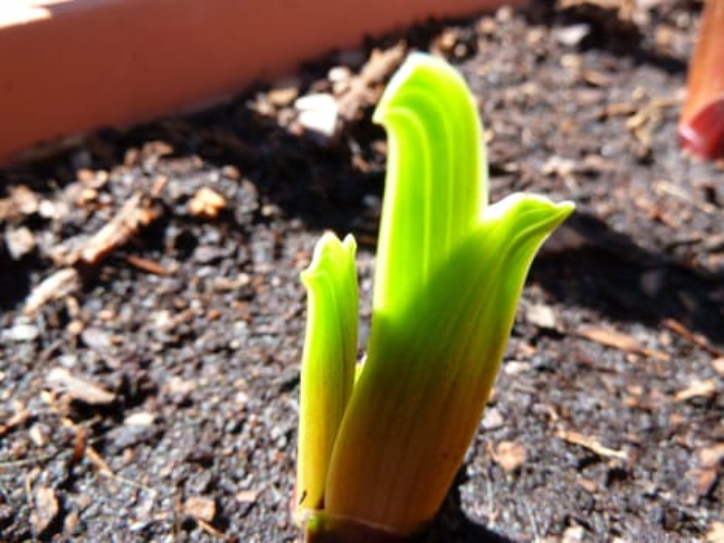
How wide is the green leaf at column 431, row 306, for grasping purposes? Measure in cm.
Answer: Around 2.1 centimeters, I'd say.
At what distance from the camera does the dry leaf fragment at column 619, row 342 appear? Measure in cm.
Answer: 28.0 centimeters, roughly.
which is deeper the green leaf at column 431, row 306 or the wood chip at column 118, row 230
Answer: The wood chip, it's more distant.
Would you mind estimating how wide the dry leaf fragment at column 619, row 342 is? Measure in cm.
Answer: I'd put it at 0.4 centimeters.
